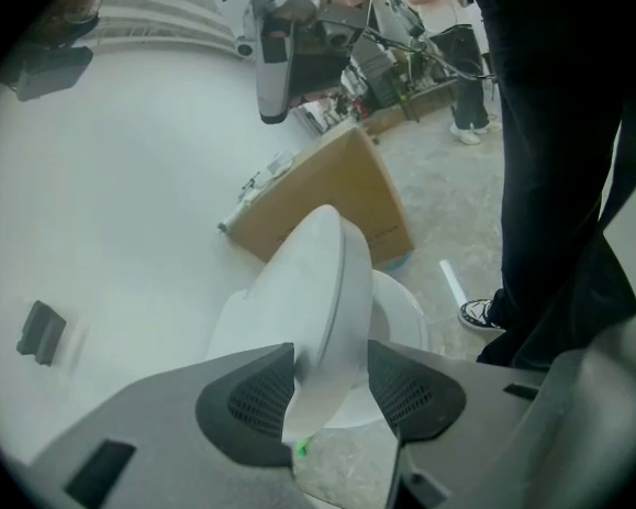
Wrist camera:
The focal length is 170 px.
closest to cam between the spot at (272,192) and the seat at (404,309)? Use a full sentence. In this photo, of the spot at (272,192) and the seat at (404,309), the one closer to the camera is the seat at (404,309).
The spot at (174,267) or the spot at (193,247): which one is farther away from the camera? Use a full sentence. Of the spot at (174,267) and the spot at (193,247), the one sitting further away is the spot at (193,247).
Say the depth of the spot at (287,200). Give it in inches. Use a full sentence. The spot at (287,200) appears at a camera distance of 26.7 in.
What's the distance to the spot at (413,243) from the camera position in inches? Use a full sentence. From the lens, the spot at (413,243) is about 30.8 in away.
Using depth, how far is the seat at (404,309) from the spot at (174,267) in inches? Use a full sentence. As the crow flies, the seat at (404,309) to the spot at (174,267) is 32.7 in.
